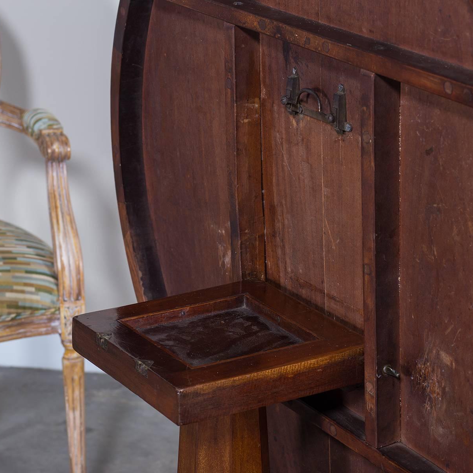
Between the carved wooden armrest seen at x=56, y=202 and the metal latch, the lens is nearest to the metal latch.
The z-distance from the camera to the wood batten seen at x=380, y=255 is 4.5 ft.
Point x=417, y=51 sits 4.3 ft from the camera.
The distance separating the carved wooden armrest seen at x=56, y=202 and the wood batten seen at x=380, y=255 is roughly 2.2 ft.
The camera sees point x=444, y=156 at a depth of 4.4 ft.
Relative to the camera, point x=451, y=375 sits at a depth of 4.5 ft.
Looking through the camera, point x=411, y=257 is about 4.5 ft away.
